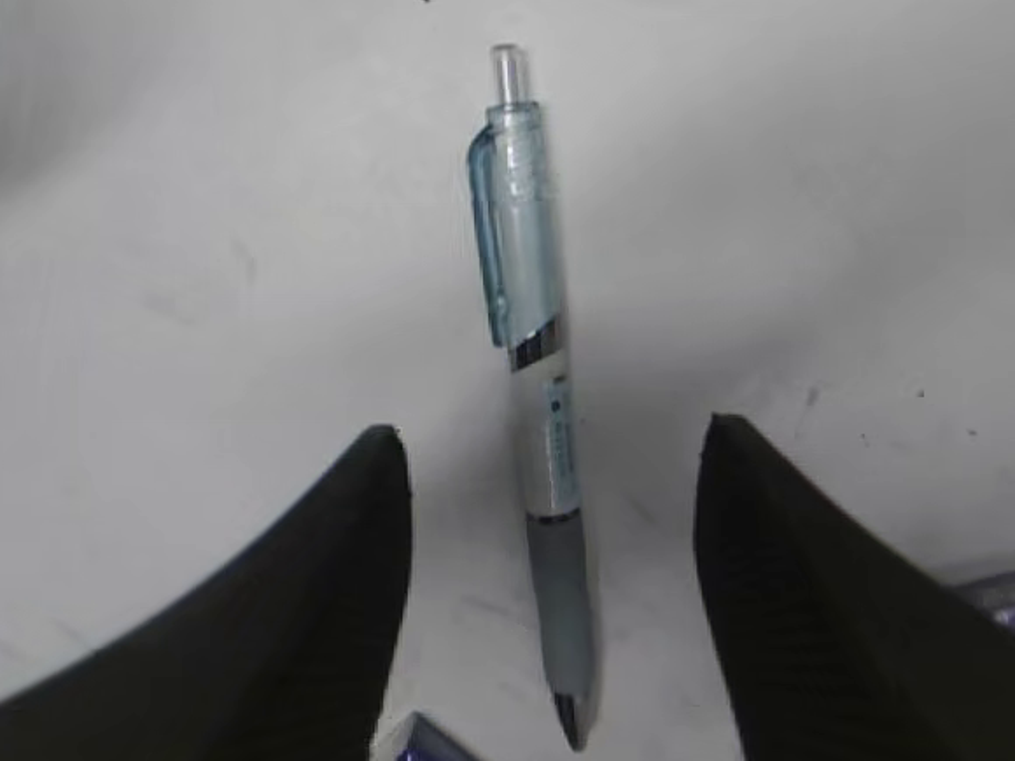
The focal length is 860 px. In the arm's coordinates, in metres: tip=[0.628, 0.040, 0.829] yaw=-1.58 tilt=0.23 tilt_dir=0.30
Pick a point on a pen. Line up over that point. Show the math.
Pen: at (534, 377)
Spot straight below the gripper: (567, 396)
Error right in the picture ≈ -0.006 m
Error up in the picture ≈ 0.004 m
Picture right, in the arm's axes = (cos(yaw), sin(yaw)) = (cos(-1.58), sin(-1.58)) = (-0.009, -1.000)
Picture up, in the arm's axes = (-sin(yaw), cos(yaw)) = (1.000, -0.009)
Move = error right × picture right + error up × picture up = -0.006 × (-0.009, -1.000) + 0.004 × (1.000, -0.009) = (0.004, 0.006) m
Goal = tip + move = (0.628, 0.040) + (0.004, 0.006) = (0.632, 0.046) m
Length of the move = √(0.004² + 0.006²) = 0.007 m
Already lined up (within 0.02 m)? 0.007 < 0.02, so yes
